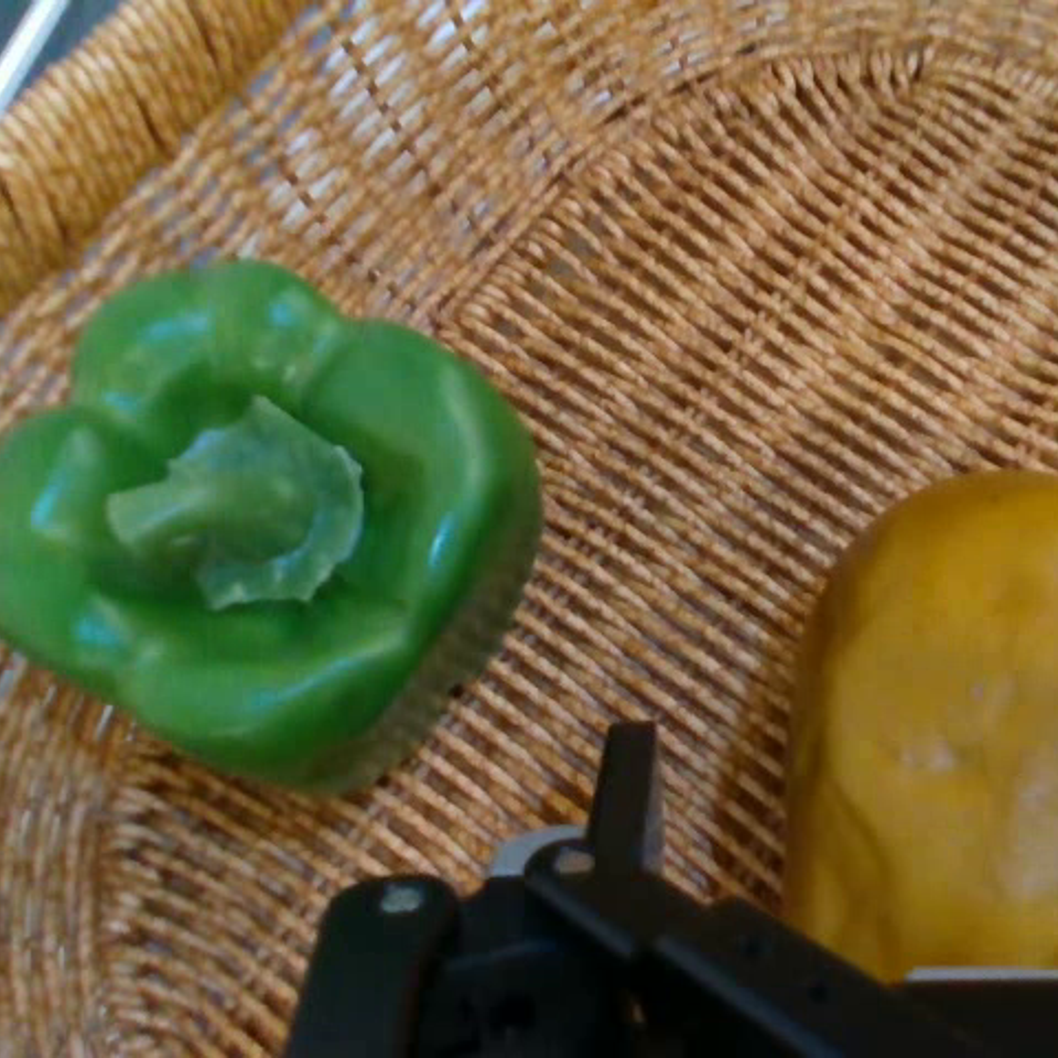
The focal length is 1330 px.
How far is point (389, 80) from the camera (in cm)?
26.0
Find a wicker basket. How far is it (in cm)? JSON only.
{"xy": [880, 243], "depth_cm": 27.7}
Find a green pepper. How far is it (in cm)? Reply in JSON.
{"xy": [250, 519], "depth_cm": 17.7}
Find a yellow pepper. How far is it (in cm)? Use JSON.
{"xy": [997, 706], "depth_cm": 18.7}
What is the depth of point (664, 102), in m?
0.289
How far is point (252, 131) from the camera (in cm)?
24.4
